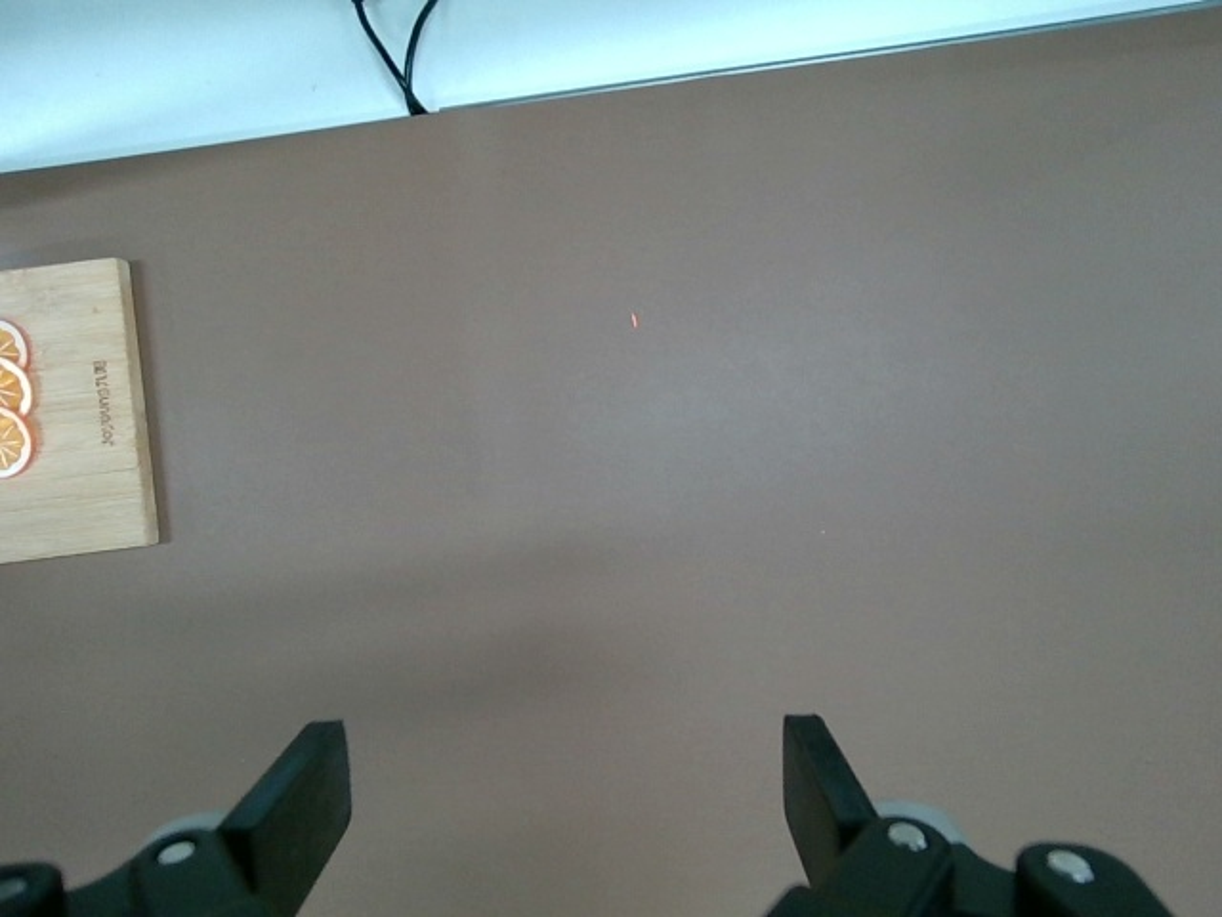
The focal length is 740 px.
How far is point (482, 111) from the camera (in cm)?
60.4
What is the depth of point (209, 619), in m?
0.61
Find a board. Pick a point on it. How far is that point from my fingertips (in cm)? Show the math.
Where the fingertips would meet: pixel (567, 730), depth: about 16.4 cm
Board: pixel (79, 497), depth: about 59.3 cm
Forward = object depth - fingertip depth = 59.3 - 16.4 = 42.9 cm
Right of the fingertips: about -42.4 cm
Down from the fingertips: about -3.0 cm
Distance = sqrt(forward^2 + right^2 + down^2) = sqrt(42.9^2 + (-42.4)^2 + (-3.0)^2) = 60.4 cm
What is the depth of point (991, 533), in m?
0.59
